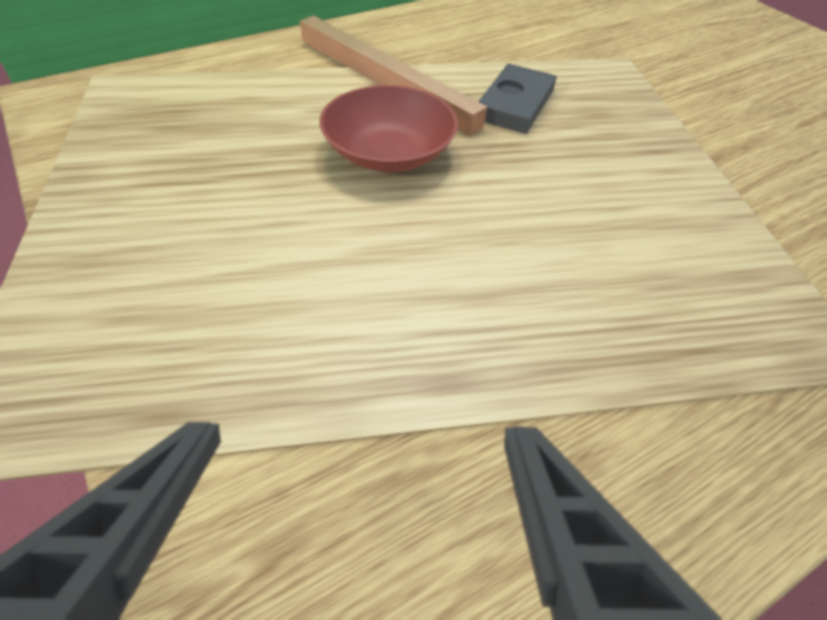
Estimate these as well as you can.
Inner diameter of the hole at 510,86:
1.0 inches
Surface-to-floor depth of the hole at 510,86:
0.2 inches
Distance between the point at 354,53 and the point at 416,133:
5.3 inches
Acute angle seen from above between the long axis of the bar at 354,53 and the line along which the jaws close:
44 deg
